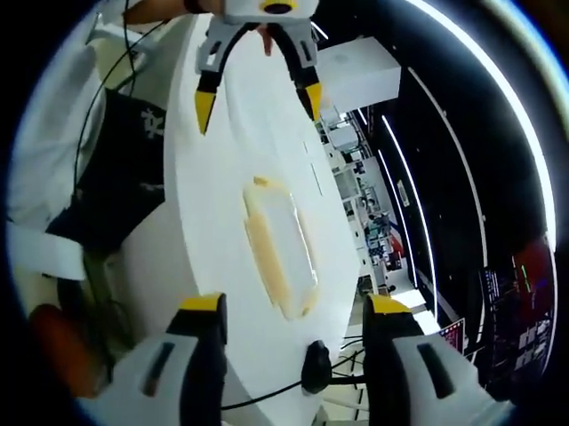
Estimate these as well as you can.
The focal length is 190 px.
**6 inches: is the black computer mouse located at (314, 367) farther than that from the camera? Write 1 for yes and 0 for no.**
1

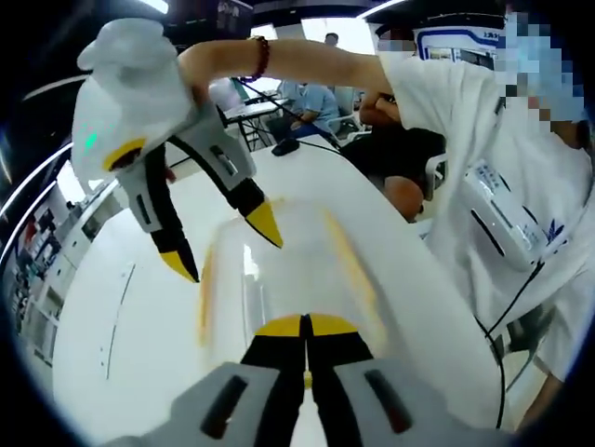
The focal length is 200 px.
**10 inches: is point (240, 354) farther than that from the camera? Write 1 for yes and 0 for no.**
0

